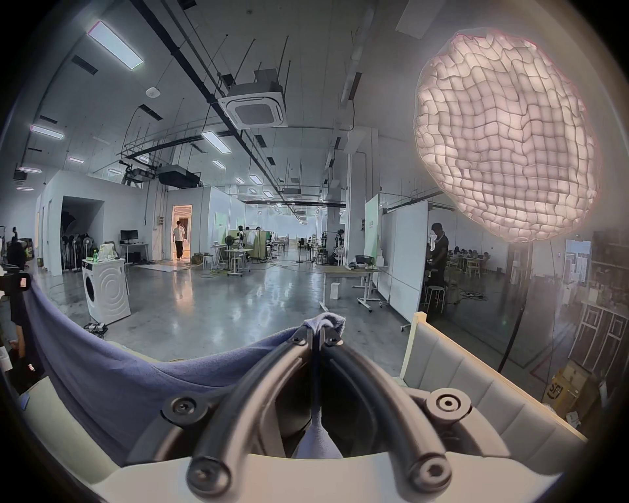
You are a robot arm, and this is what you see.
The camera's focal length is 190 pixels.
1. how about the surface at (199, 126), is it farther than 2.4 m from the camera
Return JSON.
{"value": true}
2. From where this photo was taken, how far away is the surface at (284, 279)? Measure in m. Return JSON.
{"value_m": 5.05}
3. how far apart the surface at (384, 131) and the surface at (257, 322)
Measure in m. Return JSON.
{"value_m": 6.42}
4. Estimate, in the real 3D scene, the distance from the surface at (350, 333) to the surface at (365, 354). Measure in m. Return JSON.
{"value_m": 0.50}
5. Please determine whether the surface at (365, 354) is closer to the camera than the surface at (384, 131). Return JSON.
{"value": true}
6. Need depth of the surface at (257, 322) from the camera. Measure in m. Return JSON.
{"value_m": 2.52}
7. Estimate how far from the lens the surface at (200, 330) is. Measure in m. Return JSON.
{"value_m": 2.02}
